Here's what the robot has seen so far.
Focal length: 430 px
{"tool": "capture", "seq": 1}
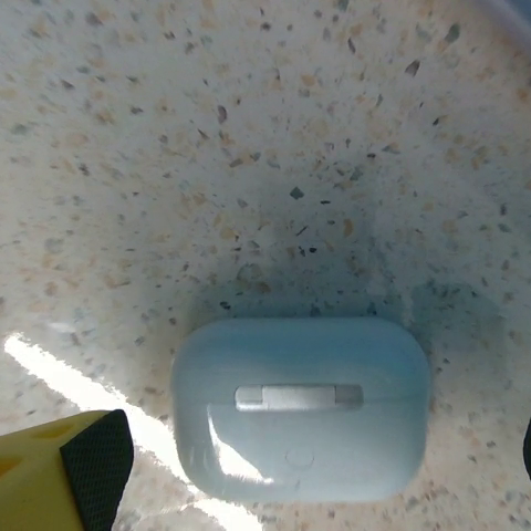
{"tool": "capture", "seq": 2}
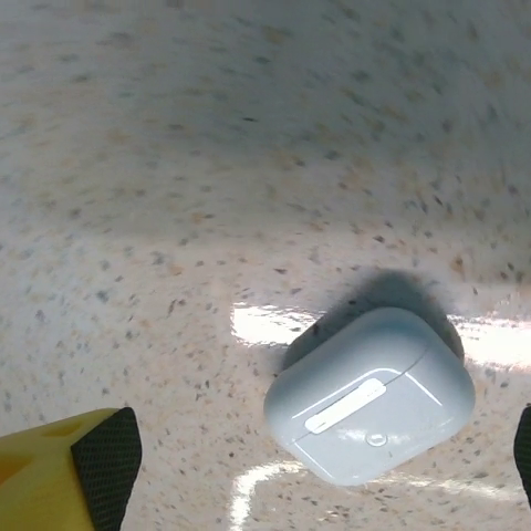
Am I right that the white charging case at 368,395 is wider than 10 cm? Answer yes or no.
no

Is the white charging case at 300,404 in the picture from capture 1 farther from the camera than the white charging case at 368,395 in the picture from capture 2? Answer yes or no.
no

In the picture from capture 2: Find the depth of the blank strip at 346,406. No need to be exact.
~12 cm

